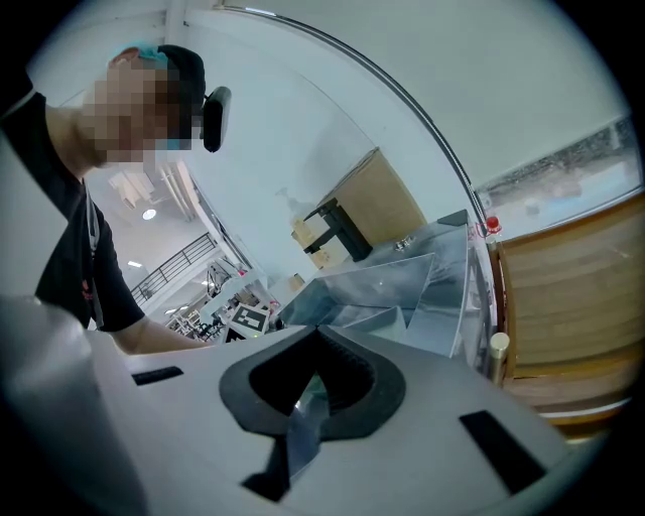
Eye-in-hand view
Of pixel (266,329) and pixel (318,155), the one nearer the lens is pixel (266,329).
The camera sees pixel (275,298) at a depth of 1241 millimetres.
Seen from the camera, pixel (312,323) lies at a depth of 508 millimetres.
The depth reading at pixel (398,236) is 368 millimetres.
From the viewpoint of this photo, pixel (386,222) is 371 millimetres away.
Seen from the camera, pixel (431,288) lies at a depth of 148 millimetres.
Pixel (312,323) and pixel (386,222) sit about 405 millimetres from each other.
